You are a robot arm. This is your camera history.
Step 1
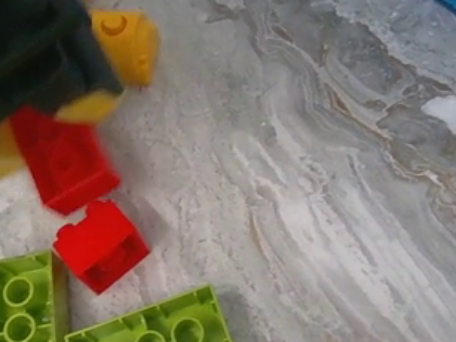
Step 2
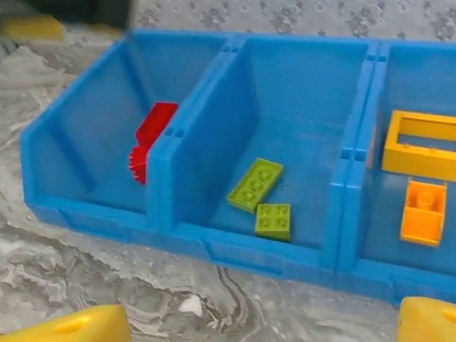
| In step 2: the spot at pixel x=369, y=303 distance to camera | 350mm |
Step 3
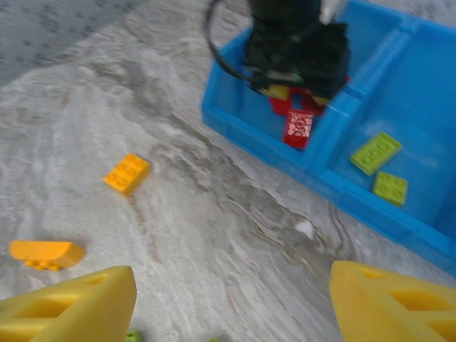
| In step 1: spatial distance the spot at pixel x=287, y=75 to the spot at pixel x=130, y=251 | 123mm |
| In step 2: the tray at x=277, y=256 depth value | 336mm |
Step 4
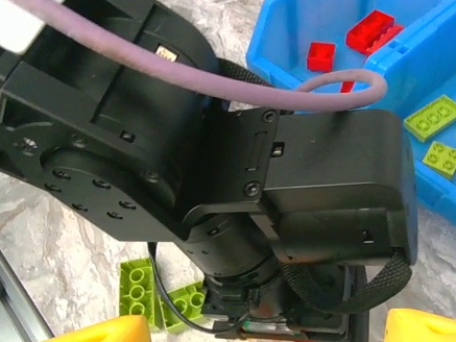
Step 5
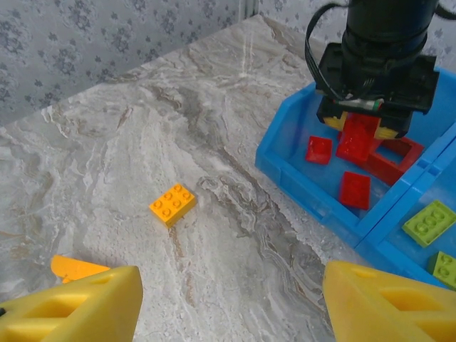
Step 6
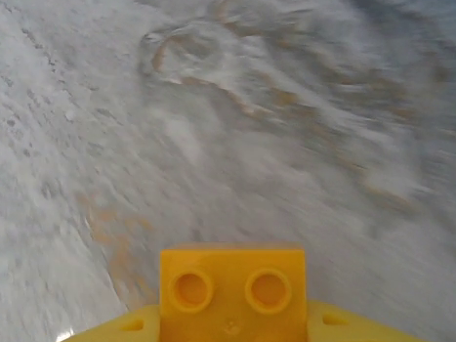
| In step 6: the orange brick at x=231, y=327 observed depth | 77mm |
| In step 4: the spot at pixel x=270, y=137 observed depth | 166mm |
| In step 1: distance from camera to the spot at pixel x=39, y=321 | 240mm |
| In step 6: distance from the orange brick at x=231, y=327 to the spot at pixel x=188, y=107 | 75mm |
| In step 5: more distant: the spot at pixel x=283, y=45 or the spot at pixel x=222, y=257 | the spot at pixel x=283, y=45 |
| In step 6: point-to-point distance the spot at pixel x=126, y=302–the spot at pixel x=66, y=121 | 64mm |
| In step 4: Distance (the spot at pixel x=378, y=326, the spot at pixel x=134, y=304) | 216mm |
